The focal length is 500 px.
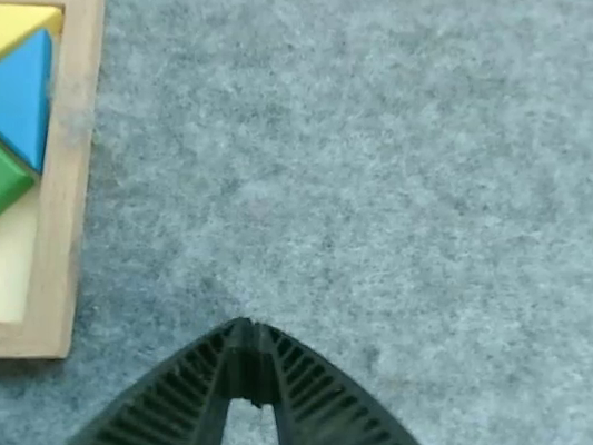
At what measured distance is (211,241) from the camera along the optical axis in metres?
0.15

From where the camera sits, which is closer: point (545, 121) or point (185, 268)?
point (185, 268)

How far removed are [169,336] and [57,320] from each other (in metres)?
0.03

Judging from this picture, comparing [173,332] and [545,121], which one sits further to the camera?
[545,121]

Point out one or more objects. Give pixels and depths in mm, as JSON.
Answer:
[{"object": "tray", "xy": [72, 194], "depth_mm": 144}]

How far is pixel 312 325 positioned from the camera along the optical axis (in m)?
0.15

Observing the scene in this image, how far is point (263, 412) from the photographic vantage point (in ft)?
0.45

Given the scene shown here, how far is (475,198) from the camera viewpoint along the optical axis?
6.35 inches

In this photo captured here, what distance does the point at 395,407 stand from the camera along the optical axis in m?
0.14

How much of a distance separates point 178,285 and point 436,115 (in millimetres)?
100

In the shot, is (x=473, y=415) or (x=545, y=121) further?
(x=545, y=121)

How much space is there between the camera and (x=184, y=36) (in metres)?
0.17

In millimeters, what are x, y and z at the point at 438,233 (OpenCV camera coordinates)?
(44, 3, 157)

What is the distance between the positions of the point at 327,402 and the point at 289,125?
3.75 inches

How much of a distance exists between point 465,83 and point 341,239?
0.231 ft

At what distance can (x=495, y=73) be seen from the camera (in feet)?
0.57

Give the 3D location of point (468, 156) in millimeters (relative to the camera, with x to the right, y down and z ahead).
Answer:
(56, -21, 165)

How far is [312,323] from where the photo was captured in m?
0.15
